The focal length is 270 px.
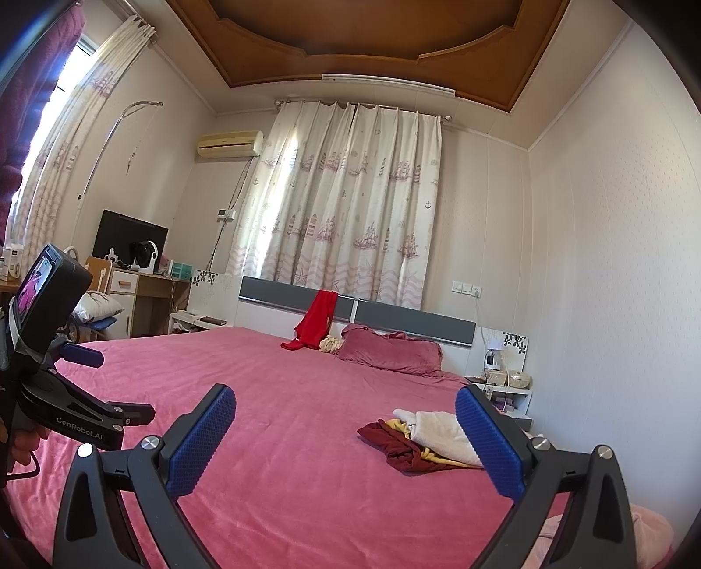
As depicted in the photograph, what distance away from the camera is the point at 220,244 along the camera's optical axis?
2223 mm

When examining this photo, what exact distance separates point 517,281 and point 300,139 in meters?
2.319

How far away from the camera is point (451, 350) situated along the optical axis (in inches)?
74.55

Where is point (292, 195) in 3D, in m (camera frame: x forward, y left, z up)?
(2.082, 0.441, 0.934)

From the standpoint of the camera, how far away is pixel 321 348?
5.874 feet

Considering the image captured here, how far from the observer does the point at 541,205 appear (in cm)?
183.1

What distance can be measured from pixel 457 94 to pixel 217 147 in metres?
2.253

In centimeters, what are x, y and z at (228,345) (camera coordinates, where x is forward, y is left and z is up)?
(133.0, 62.4, -20.8)

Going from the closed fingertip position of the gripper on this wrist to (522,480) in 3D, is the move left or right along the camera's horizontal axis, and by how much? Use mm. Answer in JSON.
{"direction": "right", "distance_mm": 52}

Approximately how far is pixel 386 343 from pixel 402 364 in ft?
0.677

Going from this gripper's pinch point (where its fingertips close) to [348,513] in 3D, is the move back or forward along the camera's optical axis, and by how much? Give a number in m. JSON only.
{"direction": "forward", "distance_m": 0.212}

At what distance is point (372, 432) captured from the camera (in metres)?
0.615

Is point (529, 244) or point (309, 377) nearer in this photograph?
point (309, 377)

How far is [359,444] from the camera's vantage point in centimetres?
59.9

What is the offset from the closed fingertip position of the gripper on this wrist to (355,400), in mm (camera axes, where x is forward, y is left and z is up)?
(810, -35, -306)

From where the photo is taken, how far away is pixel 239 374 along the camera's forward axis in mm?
927

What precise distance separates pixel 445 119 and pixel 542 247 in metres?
1.485

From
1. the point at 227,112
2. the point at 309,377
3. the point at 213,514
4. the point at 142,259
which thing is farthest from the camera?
the point at 227,112

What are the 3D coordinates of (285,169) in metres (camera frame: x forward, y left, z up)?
(2.078, 0.516, 1.196)

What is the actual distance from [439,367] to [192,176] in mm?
2943

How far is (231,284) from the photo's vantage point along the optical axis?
2.098 m

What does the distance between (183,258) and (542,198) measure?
11.314 feet

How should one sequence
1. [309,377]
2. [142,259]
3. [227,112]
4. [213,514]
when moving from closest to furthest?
1. [213,514]
2. [309,377]
3. [142,259]
4. [227,112]

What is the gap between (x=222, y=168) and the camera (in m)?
2.238

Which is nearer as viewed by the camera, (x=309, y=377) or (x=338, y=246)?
(x=309, y=377)

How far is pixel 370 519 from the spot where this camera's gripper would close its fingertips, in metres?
0.373
